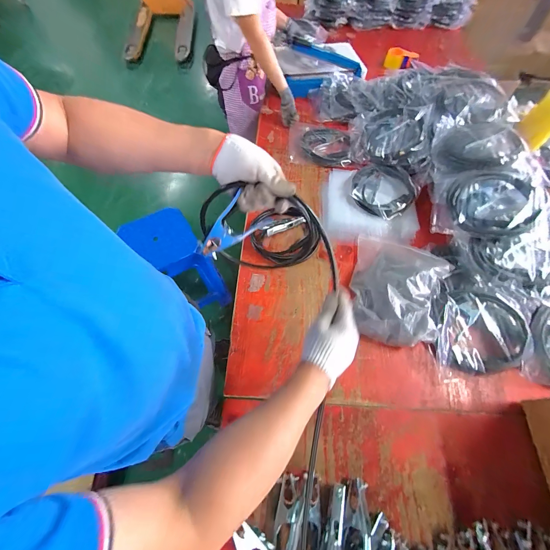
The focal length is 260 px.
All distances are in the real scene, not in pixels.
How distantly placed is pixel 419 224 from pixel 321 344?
0.722 m

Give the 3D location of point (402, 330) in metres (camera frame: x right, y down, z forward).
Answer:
(0.327, 0.142, 0.657)

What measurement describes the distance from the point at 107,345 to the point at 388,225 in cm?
88.3

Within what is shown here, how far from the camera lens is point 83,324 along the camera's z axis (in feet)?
0.772

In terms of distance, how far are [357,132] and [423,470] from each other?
1.147 metres

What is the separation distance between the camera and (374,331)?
68.9 centimetres

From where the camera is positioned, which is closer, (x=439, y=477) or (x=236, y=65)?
(x=439, y=477)

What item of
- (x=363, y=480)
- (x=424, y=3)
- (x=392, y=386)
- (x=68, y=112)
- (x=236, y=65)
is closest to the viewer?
(x=68, y=112)

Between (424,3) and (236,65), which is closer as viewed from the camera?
(236,65)

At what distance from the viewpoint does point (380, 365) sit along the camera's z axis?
0.687m

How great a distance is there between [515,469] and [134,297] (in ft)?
2.782

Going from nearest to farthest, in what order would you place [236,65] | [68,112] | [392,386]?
[68,112]
[392,386]
[236,65]

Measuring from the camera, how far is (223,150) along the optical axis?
0.400 m

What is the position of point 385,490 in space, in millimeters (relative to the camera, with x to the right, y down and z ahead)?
(238, 464, 553)

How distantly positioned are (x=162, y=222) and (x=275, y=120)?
0.685 metres

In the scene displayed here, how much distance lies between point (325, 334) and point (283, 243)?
19.67 inches

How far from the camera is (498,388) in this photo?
26.50 inches

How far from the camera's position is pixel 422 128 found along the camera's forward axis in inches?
37.43

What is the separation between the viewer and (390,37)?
1.623 metres

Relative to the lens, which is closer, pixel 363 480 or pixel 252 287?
pixel 363 480

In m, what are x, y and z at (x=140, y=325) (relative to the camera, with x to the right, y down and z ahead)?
(-0.163, 0.061, 0.311)

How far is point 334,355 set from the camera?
0.414 m

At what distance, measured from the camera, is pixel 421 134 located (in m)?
0.954
